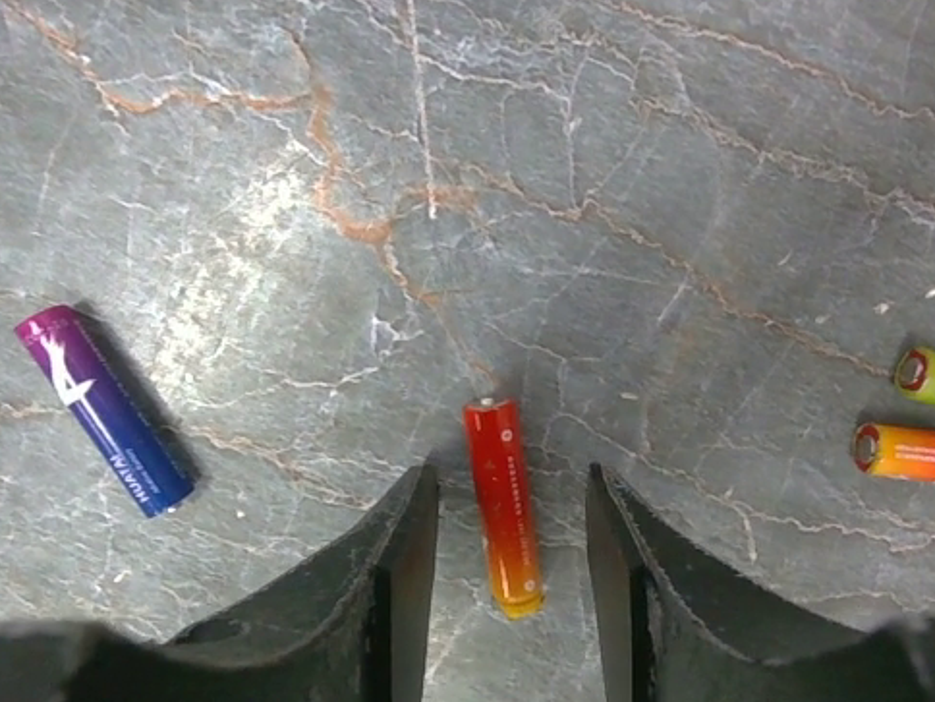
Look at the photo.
Query: The purple-blue battery at (53,335) — left of the gripper or not?
Result: Yes
Query: From the tips of the fingers, how far is it to the red-orange battery at (491,422) (mm)? A rough figure will do. Number only.
Result: 13
Query: Determine how far the end effector tips are from the orange battery at (885,451). Give it in mm. A rough figure will do. Number only.
Result: 74
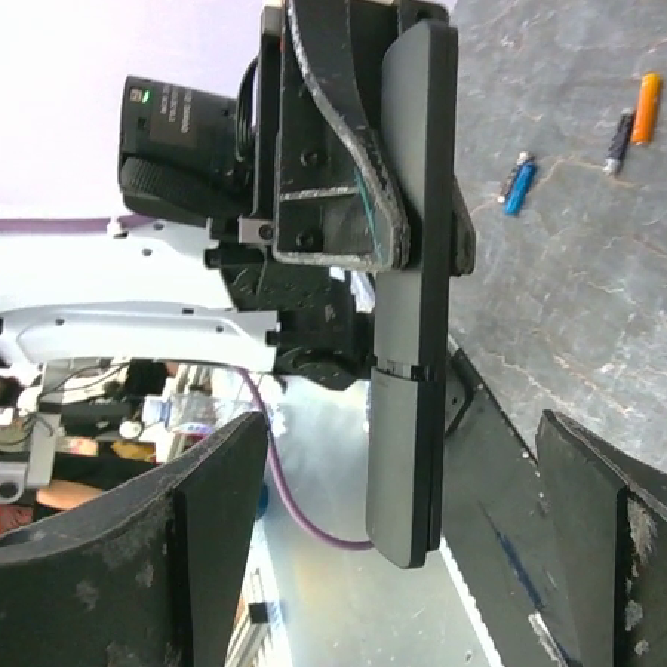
Query: The orange battery at (645,113) — left of the gripper or not?
Result: No
Query: From the tips of the fingers, how far is it to the blue battery at (526,171) (mm)? A rough figure will do. Number only.
Result: 354
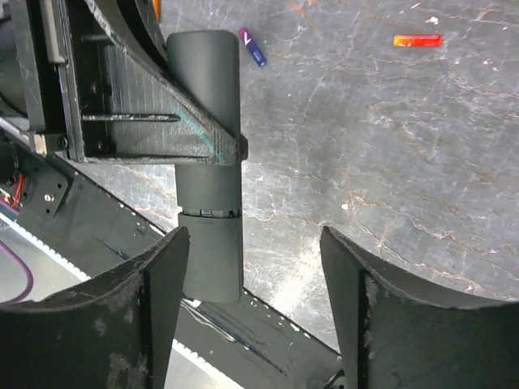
Query: The orange battery at (401,40) — left of the gripper or not?
Result: No
Query: From the tips of the fingers, how far is it to the blue battery at (251,44) (mm)? A rough figure will do. Number only.
Result: 257
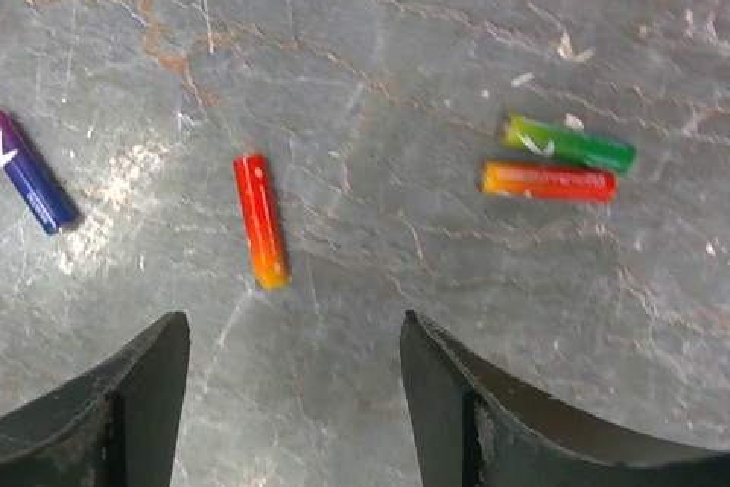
Query: The blue battery at (46,200) — left of the gripper or not?
Result: Yes
Query: From the tips of the fingers, how far is it to the orange battery at (259,206) (mm)? A rough figure will do. Number only.
Result: 54
